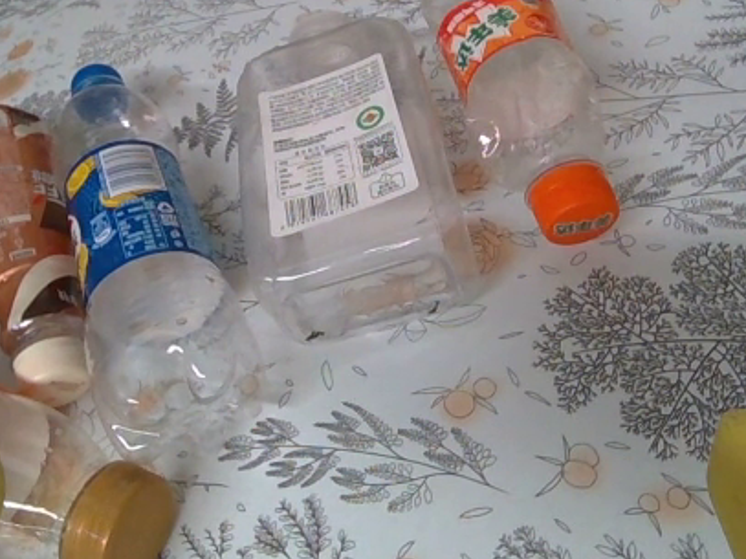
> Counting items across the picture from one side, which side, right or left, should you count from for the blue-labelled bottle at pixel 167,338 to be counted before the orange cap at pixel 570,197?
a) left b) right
a) left
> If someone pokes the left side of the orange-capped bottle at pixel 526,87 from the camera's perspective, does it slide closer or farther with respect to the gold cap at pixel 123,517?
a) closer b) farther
b) farther
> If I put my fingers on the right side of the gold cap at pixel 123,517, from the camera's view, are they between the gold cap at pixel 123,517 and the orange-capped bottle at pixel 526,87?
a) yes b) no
a) yes
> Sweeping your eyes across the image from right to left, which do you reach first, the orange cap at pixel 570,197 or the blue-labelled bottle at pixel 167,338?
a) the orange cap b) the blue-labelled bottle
a) the orange cap
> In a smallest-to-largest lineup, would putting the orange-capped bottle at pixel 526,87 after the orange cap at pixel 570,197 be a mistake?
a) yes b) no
b) no
